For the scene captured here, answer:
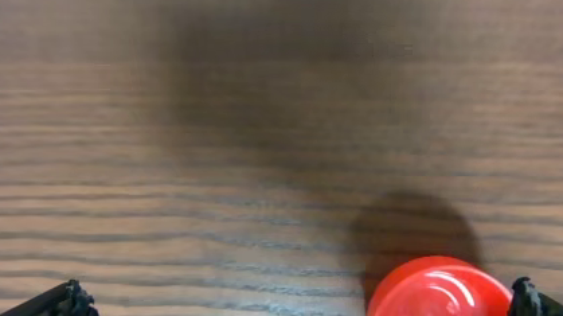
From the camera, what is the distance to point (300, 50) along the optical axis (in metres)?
0.219

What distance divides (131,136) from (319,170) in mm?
95

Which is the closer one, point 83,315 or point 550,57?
point 83,315

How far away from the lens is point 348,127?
0.214m

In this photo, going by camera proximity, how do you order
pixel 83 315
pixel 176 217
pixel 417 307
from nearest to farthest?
pixel 83 315 < pixel 417 307 < pixel 176 217

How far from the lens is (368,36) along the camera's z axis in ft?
0.713

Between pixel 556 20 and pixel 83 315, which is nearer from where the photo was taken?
pixel 83 315

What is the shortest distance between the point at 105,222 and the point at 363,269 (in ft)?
0.419

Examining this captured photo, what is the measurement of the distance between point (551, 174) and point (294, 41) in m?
0.143

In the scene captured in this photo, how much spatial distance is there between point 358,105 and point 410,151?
34 millimetres

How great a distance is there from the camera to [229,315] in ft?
0.689

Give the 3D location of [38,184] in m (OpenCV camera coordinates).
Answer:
(-0.120, 0.013, 0.222)

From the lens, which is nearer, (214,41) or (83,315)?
(83,315)

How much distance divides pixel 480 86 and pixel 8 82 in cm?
23.7

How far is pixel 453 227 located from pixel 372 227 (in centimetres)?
3.9

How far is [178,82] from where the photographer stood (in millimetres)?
221

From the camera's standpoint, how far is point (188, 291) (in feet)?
0.697

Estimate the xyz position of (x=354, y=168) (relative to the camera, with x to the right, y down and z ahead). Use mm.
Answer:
(36, 5, 212)

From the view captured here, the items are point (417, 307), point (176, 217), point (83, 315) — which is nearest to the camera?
point (83, 315)

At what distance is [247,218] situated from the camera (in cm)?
21.4

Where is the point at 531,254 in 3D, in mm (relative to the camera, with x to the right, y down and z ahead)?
(121, 47, 204)

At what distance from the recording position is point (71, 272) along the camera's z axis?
0.217 m

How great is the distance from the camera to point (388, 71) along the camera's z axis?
0.215 m
